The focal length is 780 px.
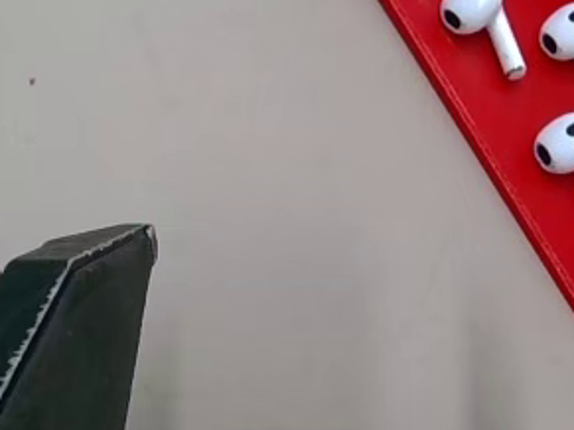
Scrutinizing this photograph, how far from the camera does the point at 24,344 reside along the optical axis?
0.066 meters

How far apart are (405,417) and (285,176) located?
0.206 feet

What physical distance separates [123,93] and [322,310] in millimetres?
68

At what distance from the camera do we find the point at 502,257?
0.197 m

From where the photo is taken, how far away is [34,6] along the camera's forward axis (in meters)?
0.186

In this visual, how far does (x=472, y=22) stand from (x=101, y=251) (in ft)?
0.495

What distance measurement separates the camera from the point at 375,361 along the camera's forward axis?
180 millimetres

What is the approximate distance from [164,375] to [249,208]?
4.3 centimetres

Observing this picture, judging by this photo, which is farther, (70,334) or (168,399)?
(168,399)

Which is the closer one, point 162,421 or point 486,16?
point 162,421

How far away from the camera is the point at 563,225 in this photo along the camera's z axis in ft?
0.669

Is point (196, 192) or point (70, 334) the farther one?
point (196, 192)

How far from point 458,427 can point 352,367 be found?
0.029 meters

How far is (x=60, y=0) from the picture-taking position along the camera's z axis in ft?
0.615

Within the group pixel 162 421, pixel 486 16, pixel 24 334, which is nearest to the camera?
pixel 24 334

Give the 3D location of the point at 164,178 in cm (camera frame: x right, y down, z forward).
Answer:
(-2.7, -0.9, 18.1)

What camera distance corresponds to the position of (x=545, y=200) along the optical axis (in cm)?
20.5

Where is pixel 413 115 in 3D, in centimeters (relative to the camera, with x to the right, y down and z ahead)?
(3.4, -2.7, 20.4)

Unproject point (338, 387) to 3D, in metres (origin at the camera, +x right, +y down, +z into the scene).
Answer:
(0.012, 0.038, 0.176)

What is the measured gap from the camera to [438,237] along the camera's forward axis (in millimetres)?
194

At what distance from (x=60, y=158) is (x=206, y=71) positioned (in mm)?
41

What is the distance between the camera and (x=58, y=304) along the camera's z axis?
0.231ft

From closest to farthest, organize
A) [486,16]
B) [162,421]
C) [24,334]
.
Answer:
[24,334] → [162,421] → [486,16]
